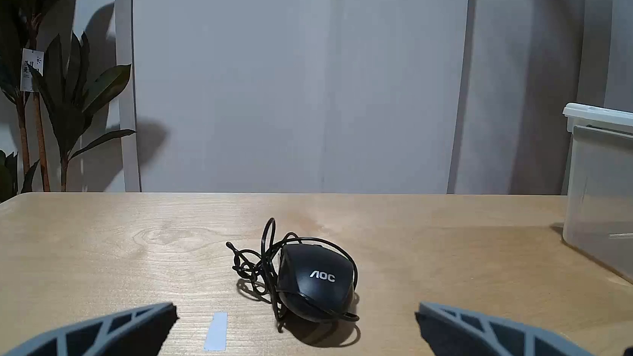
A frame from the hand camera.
> How wide does the hand have to open to take the black mouse? Reply in plain English.
The real width of the black mouse is roughly 5.3 centimetres.
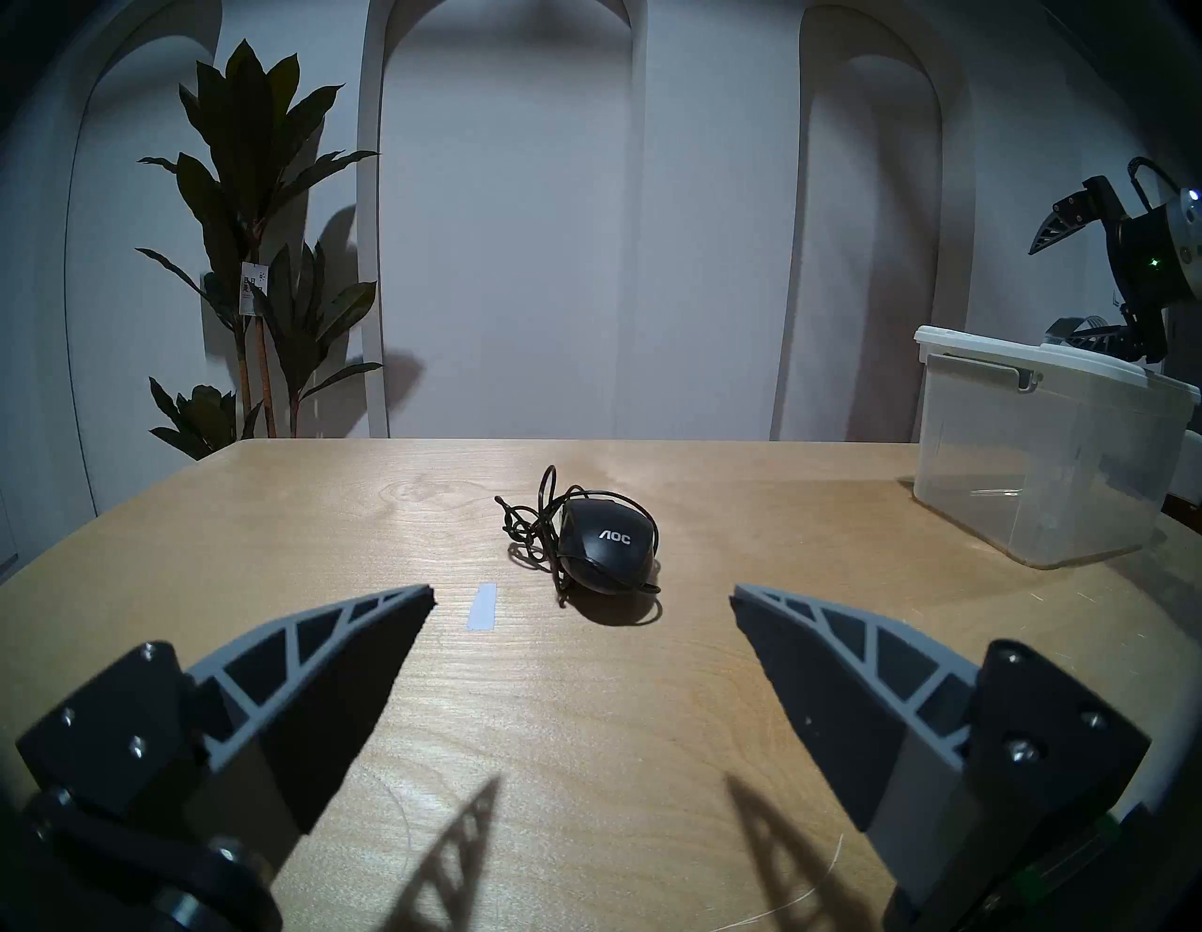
> How wide does the hand have to open to take the mouse at (607,541)? Reply in plain English.
The real width of the mouse at (607,541) is roughly 5.5 centimetres.
